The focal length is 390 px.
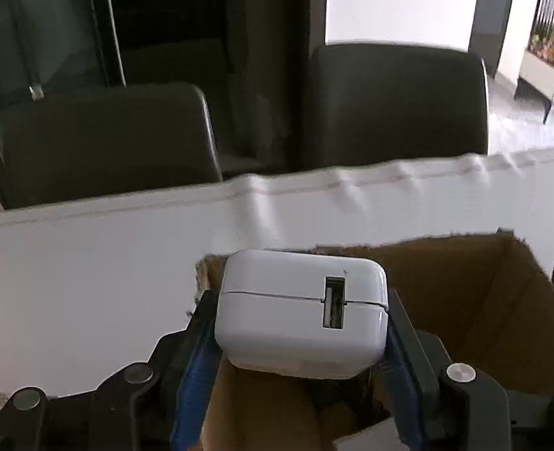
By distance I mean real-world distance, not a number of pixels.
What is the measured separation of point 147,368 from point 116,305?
0.36 meters

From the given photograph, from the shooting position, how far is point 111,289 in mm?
417

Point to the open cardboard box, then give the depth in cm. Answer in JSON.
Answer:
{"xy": [545, 310], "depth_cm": 22.3}

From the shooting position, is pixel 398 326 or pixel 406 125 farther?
pixel 406 125

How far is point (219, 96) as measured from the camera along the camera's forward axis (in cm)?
214.0

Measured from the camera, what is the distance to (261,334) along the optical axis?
9.1 centimetres

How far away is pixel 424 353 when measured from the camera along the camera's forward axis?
0.277 ft

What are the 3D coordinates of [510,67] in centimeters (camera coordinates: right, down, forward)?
(172.0, -115.1, 234.9)

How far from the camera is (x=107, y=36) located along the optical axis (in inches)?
45.56

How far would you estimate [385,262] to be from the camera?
0.840 feet

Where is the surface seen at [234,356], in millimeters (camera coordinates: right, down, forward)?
(-11, 34, 98)

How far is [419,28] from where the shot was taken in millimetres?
1229

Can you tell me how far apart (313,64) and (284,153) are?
3.596 ft

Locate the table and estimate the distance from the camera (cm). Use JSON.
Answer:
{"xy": [99, 278], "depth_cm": 42.8}

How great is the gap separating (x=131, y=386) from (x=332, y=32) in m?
1.34

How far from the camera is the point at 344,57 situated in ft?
2.16

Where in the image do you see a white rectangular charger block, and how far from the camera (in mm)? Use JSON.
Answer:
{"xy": [301, 321], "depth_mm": 92}

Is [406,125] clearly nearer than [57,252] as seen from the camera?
No

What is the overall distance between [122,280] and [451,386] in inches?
16.38

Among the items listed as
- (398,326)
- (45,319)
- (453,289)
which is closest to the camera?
(398,326)
